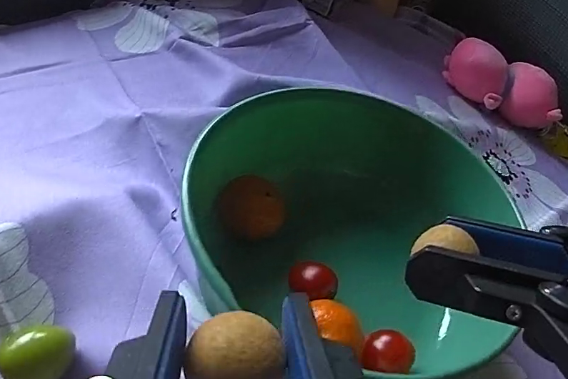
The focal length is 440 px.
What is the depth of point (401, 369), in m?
0.21
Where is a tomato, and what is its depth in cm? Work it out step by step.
Position in the image: (311, 278)
Opposite edges: (288, 281), (337, 281)
Apparent size = 337 − 288 = 49 px
Real size ≈ 2.9 cm
Distance from the camera = focal length × real size / apparent size = 440 × 2.9 / 49 = 26.0 cm
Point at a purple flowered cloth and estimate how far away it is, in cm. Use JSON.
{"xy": [9, 181], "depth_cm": 26.3}
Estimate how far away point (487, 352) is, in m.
0.16
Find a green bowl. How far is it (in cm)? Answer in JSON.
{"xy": [363, 171], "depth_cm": 31.3}
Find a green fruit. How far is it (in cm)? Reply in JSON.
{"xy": [33, 355], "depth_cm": 18.3}
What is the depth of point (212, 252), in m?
0.26
